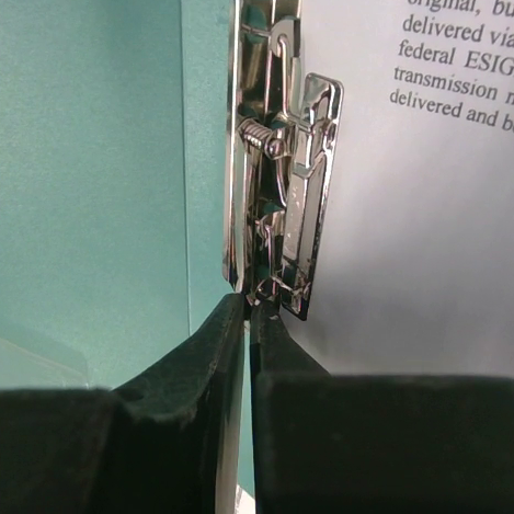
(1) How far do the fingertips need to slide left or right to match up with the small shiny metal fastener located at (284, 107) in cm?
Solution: 1.0 centimeters to the right
